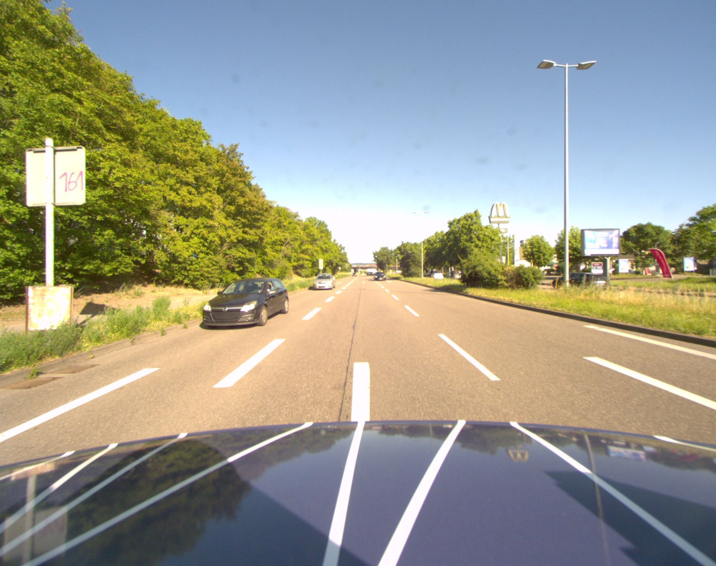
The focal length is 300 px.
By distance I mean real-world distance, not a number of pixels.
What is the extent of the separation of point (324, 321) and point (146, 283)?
1245 centimetres

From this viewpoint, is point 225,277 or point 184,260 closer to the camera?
point 184,260

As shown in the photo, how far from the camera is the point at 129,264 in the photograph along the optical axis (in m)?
12.9

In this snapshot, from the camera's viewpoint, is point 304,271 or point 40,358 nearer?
point 40,358

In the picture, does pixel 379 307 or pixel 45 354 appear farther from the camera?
pixel 379 307

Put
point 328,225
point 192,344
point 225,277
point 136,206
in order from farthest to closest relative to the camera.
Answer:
point 328,225, point 225,277, point 136,206, point 192,344

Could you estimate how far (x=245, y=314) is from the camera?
894 centimetres

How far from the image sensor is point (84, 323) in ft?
25.5

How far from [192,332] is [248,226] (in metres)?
17.7

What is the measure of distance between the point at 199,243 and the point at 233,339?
12.3 metres

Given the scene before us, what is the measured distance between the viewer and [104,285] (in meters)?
13.8

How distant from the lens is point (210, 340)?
7895 millimetres

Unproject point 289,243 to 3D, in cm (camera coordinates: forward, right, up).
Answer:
(4460, -1094, 596)

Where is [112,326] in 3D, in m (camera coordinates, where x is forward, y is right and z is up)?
(6.78, -5.65, -0.97)

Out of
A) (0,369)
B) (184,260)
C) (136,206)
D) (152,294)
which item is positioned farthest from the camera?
(184,260)

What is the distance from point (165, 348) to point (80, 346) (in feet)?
4.95

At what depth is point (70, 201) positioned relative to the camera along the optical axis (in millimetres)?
5938

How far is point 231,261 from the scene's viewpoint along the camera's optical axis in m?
24.0

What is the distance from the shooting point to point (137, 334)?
24.7 feet

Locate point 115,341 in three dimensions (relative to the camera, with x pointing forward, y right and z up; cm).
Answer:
(676, -556, -132)

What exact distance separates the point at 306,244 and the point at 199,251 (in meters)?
36.5

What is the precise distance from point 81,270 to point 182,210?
8819 millimetres

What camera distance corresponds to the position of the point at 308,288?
92.5ft
